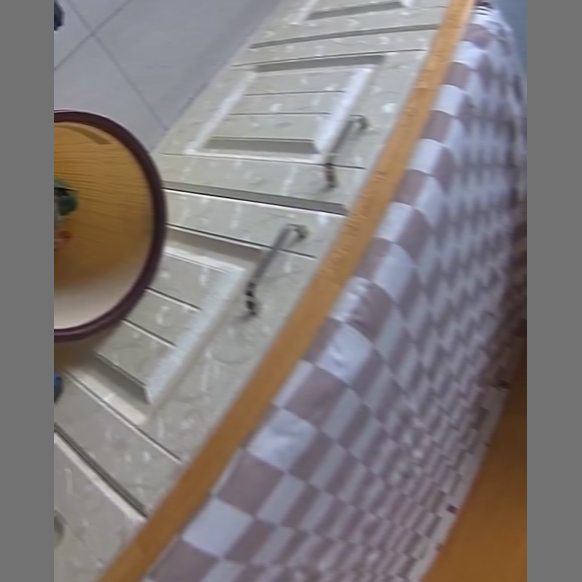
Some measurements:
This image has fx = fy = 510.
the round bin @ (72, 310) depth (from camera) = 553 millimeters
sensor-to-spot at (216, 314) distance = 509 millimeters
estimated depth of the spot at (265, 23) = 908 millimeters
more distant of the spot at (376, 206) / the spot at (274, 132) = The spot at (274, 132)
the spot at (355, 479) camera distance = 473 millimeters
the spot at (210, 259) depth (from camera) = 562 millimeters
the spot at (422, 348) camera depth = 513 millimeters
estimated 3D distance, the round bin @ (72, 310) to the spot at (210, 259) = 175 millimeters
